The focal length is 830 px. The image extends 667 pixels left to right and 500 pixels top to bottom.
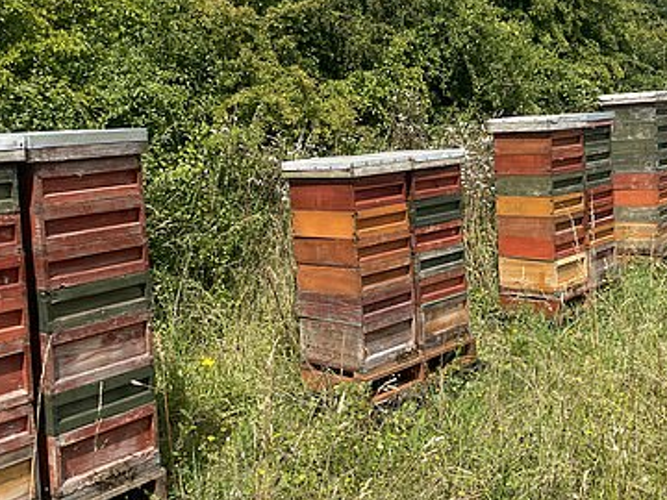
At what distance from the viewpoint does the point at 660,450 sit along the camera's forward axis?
3.30 metres

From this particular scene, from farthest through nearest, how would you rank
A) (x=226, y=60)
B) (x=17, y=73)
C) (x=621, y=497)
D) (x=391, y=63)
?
(x=391, y=63) > (x=226, y=60) > (x=17, y=73) > (x=621, y=497)

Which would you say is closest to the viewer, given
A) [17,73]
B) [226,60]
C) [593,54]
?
[17,73]

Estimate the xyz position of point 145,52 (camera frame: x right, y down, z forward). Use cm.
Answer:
(-168, -176, 737)

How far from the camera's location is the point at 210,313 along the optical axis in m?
5.86

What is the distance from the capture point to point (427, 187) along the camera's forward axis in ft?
16.2

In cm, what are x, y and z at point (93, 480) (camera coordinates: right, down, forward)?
(-94, 91, 328)

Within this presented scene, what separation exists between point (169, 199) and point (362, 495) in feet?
11.1

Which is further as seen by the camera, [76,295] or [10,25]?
[10,25]

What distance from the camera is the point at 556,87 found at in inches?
482

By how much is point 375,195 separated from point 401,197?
231 mm

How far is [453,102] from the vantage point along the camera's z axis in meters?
10.9

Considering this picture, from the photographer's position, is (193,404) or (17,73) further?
(17,73)

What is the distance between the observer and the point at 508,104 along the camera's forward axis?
11.3m

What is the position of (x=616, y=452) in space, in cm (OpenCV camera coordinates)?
(107, 77, 318)

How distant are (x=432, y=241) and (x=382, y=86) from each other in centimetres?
486

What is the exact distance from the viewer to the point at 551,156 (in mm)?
5908

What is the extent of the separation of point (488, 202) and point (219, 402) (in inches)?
165

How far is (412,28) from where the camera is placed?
10561mm

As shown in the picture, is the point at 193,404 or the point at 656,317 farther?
the point at 656,317

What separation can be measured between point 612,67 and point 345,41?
252 inches

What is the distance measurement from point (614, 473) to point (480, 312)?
3.27m

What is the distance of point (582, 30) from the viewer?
14.5 m
